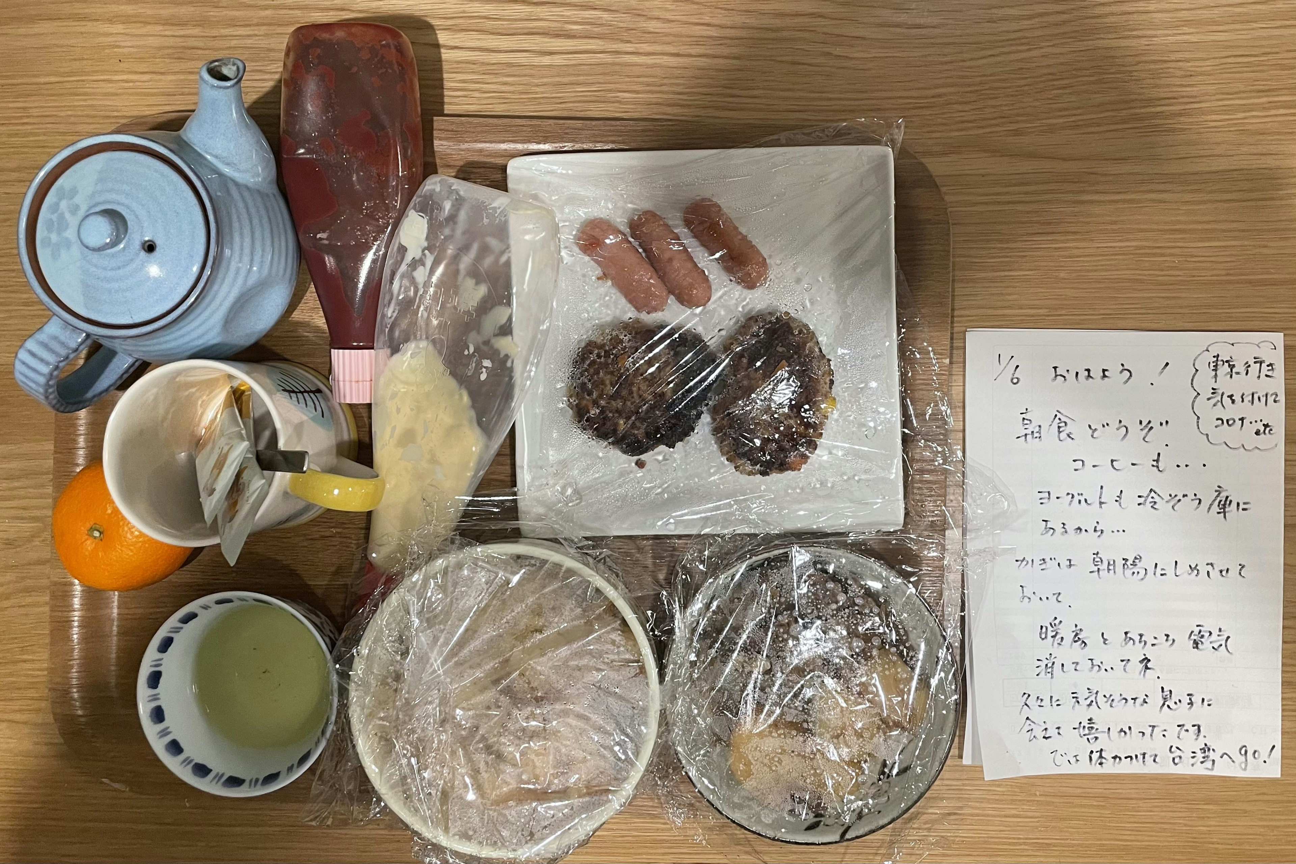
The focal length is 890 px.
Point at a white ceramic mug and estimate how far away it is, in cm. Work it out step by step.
Location: (177, 430)
Edges: (104, 448), (353, 446)
Size in pixels = √((353 − 104)² + (448 − 446)²) = 249 px
True size ≈ 10.6 cm
Depth = focal length × true size ÷ size in pixels = 890 × 10.6 ÷ 249 = 37.9 cm
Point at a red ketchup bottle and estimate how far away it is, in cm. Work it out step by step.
Location: (349, 172)
Edges: (349, 22), (349, 400)
Size in pixels = 400 − 22 = 378 px
True size ≈ 17.1 cm
Depth = focal length × true size ÷ size in pixels = 890 × 17.1 ÷ 378 = 40.3 cm
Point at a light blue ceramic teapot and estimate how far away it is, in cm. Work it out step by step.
Location: (154, 246)
Edges: (27, 392), (258, 130)
Size in pixels = √((258 − 27)² + (392 − 130)²) = 349 px
True size ≈ 14.1 cm
Depth = focal length × true size ÷ size in pixels = 890 × 14.1 ÷ 349 = 36.0 cm
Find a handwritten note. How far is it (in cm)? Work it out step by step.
Location: (1129, 552)
Edges: (1125, 334), (1129, 770)
Size in pixels = √((1129 − 1125)² + (770 − 334)²) = 436 px
True size ≈ 21.8 cm
Depth = focal length × true size ÷ size in pixels = 890 × 21.8 ÷ 436 = 44.5 cm
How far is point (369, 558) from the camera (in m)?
0.422
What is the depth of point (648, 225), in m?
0.426
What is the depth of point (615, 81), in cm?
44.2
